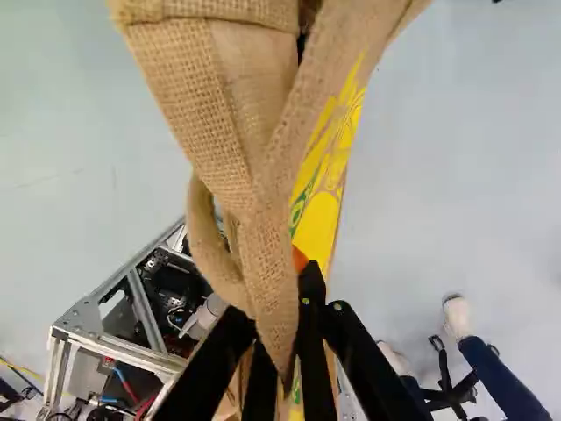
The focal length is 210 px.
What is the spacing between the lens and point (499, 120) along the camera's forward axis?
2.400 ft

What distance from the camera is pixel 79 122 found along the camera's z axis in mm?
687

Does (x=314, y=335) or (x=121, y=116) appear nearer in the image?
(x=314, y=335)

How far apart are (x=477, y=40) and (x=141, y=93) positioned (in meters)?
1.081

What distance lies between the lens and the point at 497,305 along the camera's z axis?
3.499 feet

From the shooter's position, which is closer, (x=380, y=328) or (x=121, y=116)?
(x=121, y=116)

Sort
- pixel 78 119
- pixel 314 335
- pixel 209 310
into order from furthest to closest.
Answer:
1. pixel 78 119
2. pixel 209 310
3. pixel 314 335

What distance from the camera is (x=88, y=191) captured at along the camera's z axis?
774mm

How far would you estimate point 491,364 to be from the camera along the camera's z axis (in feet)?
2.780

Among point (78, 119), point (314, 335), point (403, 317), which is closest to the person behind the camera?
point (314, 335)

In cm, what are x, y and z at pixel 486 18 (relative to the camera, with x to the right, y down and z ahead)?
(61.9, -62.1, 61.5)

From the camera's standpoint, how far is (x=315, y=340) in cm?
10.6

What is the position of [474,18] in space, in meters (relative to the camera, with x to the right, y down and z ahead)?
(0.577, -0.616, 0.615)

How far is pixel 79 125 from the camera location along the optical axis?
2.268 feet

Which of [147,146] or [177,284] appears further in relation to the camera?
[147,146]

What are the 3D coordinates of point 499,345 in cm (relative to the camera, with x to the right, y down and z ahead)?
(123.4, 74.0, 118.3)

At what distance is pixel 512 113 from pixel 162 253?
1218 mm

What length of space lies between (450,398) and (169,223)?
171.0 centimetres

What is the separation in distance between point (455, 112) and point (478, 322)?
43.05 inches

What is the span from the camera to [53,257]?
0.865 m

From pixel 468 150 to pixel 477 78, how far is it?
234mm

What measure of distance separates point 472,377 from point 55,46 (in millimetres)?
2304

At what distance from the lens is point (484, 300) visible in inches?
41.21
